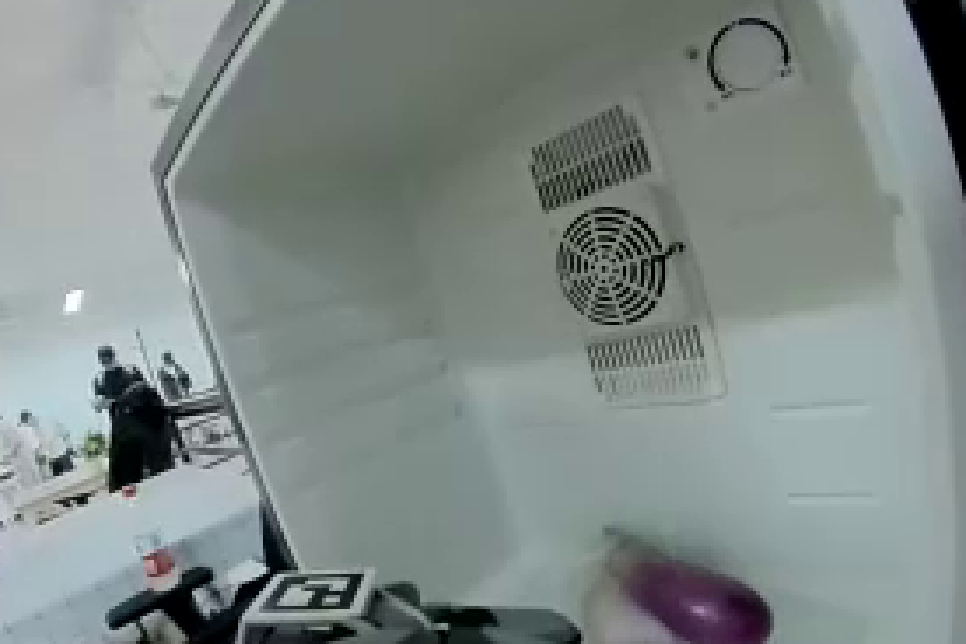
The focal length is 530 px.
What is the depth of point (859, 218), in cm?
23.6
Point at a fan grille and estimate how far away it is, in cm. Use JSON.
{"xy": [610, 250], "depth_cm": 35.0}
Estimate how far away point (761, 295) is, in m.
0.290
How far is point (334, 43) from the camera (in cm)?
22.6
